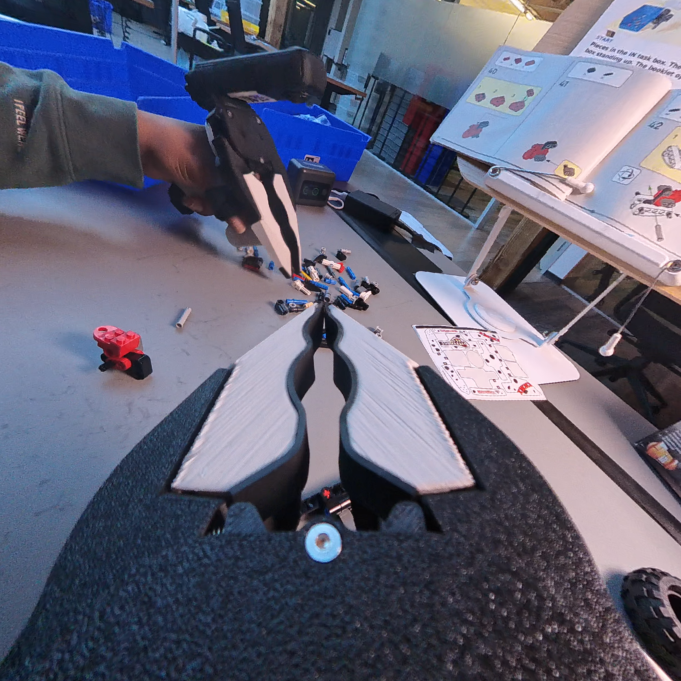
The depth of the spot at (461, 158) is 41.5 cm.
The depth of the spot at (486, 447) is 7.4 cm.
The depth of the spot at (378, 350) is 10.5 cm.
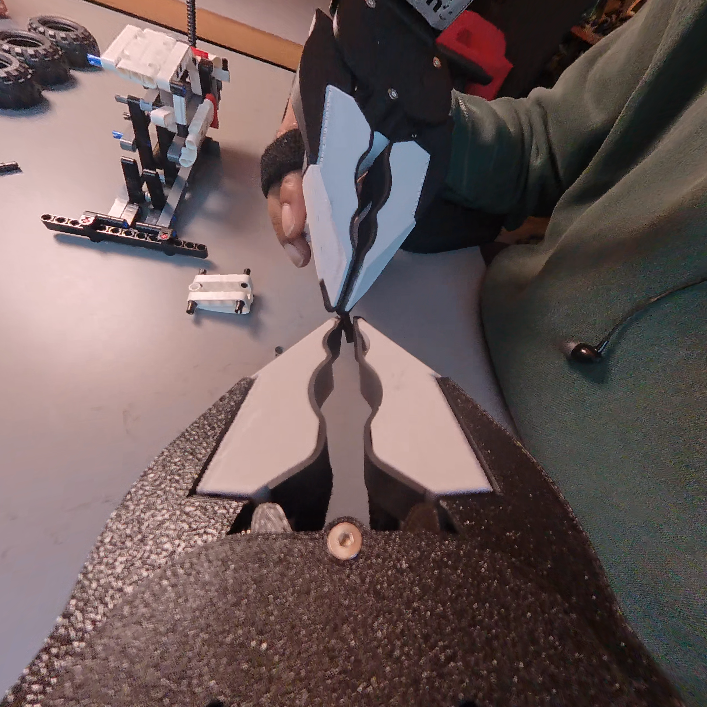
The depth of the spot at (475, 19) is 72.5 cm.
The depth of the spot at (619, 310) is 17.9 cm.
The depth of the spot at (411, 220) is 15.7 cm.
